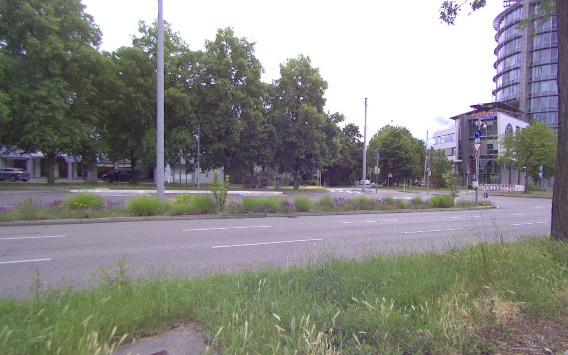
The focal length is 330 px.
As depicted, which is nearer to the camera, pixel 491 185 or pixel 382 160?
pixel 491 185

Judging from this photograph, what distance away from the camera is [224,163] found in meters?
33.8

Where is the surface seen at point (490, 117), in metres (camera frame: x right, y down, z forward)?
(40.51, -11.22, 62.78)

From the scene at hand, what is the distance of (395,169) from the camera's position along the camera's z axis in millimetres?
66709

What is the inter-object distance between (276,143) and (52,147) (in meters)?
19.6

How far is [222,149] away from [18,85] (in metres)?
16.9

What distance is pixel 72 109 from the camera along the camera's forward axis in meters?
26.8

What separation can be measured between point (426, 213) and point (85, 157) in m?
28.9

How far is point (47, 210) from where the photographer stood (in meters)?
12.4

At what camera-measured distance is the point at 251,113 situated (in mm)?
31307

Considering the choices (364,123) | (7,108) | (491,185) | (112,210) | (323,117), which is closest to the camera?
(112,210)

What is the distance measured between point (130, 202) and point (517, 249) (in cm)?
1262

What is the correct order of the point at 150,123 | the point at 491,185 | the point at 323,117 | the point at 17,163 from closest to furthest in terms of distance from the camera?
the point at 150,123 < the point at 323,117 < the point at 17,163 < the point at 491,185

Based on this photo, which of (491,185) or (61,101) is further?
(491,185)

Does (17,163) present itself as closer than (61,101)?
No

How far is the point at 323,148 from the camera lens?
3602cm

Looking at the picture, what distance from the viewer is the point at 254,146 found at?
33.2 m

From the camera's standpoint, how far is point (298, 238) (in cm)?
861

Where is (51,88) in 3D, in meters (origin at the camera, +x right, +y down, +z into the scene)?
(-16.58, -6.12, 24.19)

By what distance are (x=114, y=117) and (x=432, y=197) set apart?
90.5ft

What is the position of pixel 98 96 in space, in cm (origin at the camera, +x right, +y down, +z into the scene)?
(-1673, -704, 3034)

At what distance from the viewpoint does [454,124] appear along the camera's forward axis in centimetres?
6983

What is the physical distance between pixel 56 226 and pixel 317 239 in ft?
25.4
